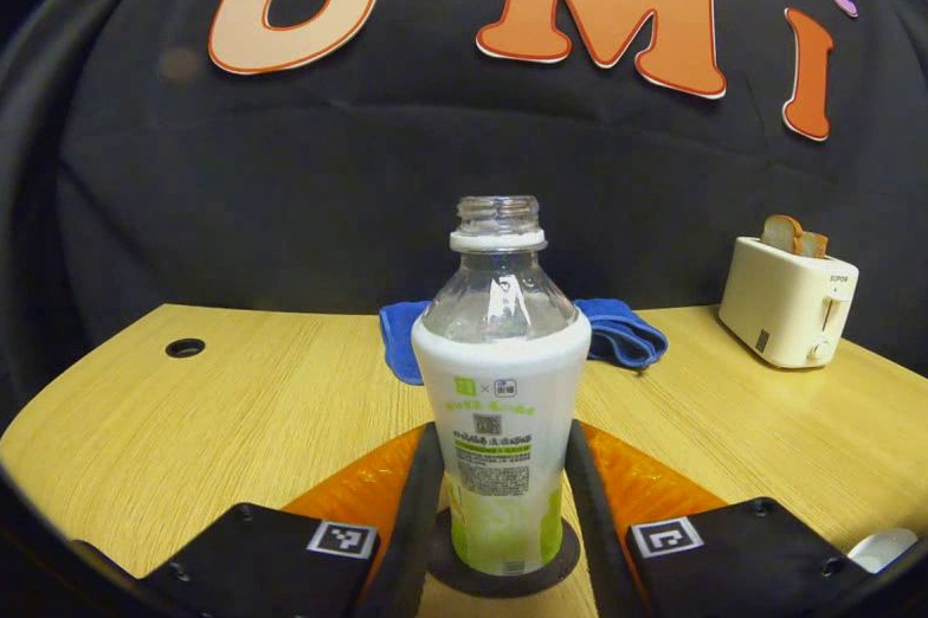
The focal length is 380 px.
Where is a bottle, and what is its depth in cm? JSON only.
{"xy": [502, 332], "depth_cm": 9.5}
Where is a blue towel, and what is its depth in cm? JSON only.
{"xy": [627, 343], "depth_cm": 37.5}
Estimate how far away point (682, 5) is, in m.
0.35
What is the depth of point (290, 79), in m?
0.33
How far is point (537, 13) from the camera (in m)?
0.34
